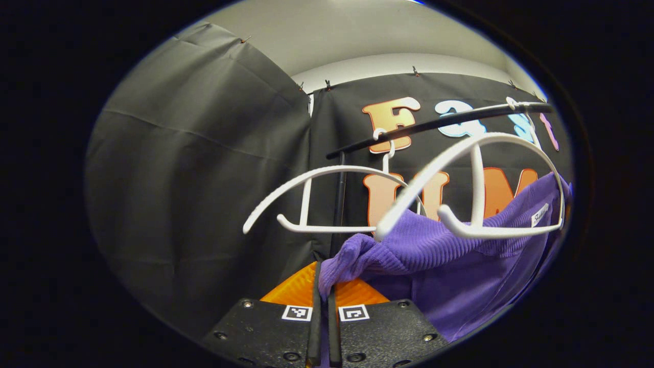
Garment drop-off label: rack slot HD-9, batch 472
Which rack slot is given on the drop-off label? Rack slot HD-9
Is the thin black rail located at x=439, y=124 less than 43 cm out from the lens? yes
Give the depth of point x=288, y=165 relative to the camera. Use centimeters. Round it. Just the number. 71
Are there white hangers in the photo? Yes, white hangers are hanging in front of the dark backdrop.
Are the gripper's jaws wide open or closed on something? Closed on purple fabric
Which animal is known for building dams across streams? Beavers are known for building dams across streams.
Give the depth of point x=213, y=92 relative to the camera. Use centimeters. Round it. Just the number. 36
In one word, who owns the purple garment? Unknown
